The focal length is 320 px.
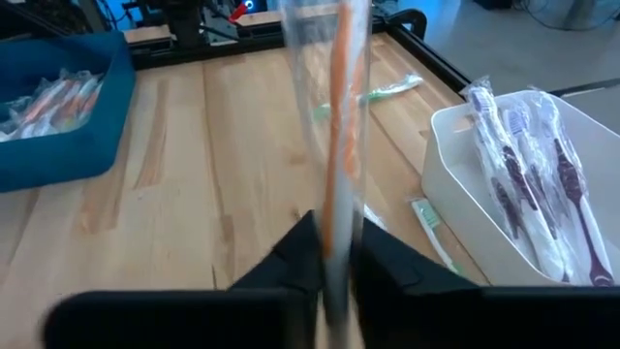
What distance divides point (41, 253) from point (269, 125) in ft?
0.88

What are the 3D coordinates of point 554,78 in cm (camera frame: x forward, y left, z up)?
(207.4, -164.1, 62.7)

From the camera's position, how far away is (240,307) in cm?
3.5

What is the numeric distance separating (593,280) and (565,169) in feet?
0.28

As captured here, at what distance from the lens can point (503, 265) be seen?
23.2 cm

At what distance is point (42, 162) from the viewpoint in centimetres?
32.2

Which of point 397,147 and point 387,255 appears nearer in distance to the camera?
point 387,255

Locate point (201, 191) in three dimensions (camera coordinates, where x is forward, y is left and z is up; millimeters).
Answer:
(335, 114, -20)

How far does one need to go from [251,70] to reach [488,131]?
372 millimetres

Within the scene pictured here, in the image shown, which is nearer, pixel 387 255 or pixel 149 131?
pixel 387 255

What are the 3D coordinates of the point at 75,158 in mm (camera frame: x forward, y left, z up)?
(329, 246, 14)

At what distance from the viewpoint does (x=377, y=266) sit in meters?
0.07

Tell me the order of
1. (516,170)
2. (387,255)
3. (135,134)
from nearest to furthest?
(387,255) → (516,170) → (135,134)

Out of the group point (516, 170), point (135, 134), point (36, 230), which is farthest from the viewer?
point (135, 134)

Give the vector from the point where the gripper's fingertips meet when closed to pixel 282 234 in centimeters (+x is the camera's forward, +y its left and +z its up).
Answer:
(18.7, 3.5, -3.9)

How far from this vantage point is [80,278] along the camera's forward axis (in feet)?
0.88

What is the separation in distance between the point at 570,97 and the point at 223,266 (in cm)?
242.7

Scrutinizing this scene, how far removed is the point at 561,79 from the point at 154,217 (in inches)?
103.52

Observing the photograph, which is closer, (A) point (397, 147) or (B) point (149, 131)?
(A) point (397, 147)

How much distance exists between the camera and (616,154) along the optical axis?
0.852ft

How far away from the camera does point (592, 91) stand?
1961 millimetres

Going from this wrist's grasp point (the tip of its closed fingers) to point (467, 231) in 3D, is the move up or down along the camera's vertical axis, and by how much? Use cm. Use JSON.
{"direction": "down", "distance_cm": 3.2}

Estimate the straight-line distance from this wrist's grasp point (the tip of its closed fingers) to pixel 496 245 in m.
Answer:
0.18

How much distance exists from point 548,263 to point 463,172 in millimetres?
135

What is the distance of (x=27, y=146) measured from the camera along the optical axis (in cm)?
30.4

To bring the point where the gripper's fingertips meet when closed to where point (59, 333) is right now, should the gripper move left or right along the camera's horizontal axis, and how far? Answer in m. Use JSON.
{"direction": "left", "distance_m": 0.039}

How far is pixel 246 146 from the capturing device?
383 millimetres
